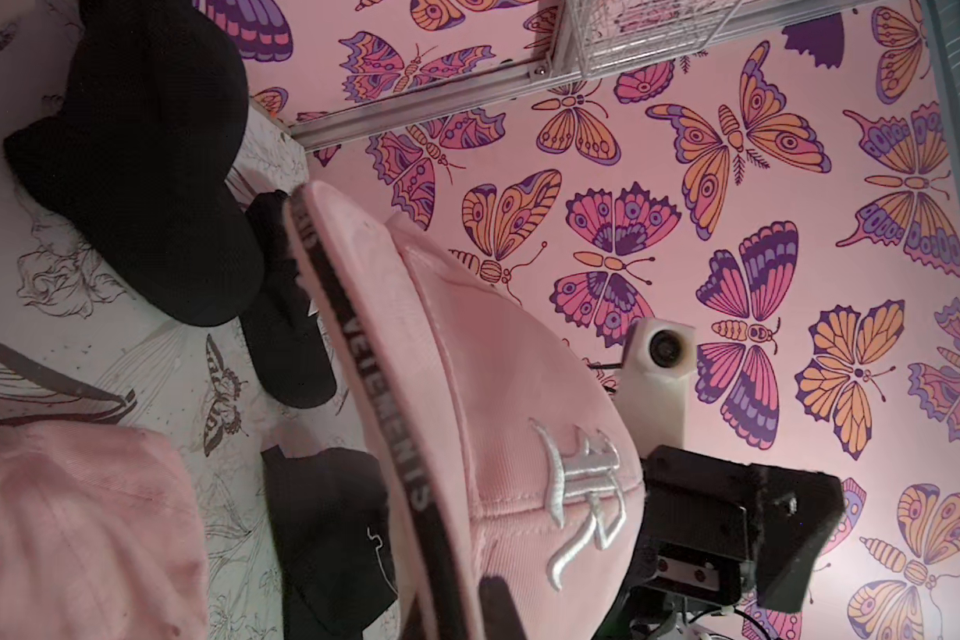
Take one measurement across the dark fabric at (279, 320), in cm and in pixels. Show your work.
True span ≈ 19.0 cm
Edges: (249, 207), (303, 407)
Apparent span = √((303 − 249)² + (407 − 207)²) = 207 px
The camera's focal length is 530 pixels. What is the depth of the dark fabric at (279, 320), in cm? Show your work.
Depth = focal length × true span / apparent span = 530 × 19.0 / 207 = 48.6 cm
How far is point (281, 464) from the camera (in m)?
0.459
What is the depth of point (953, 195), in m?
0.762
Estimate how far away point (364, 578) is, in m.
0.466
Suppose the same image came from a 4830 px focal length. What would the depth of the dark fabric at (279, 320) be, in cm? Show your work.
Depth = focal length × true span / apparent span = 4830 × 19.0 / 207 = 443.3 cm
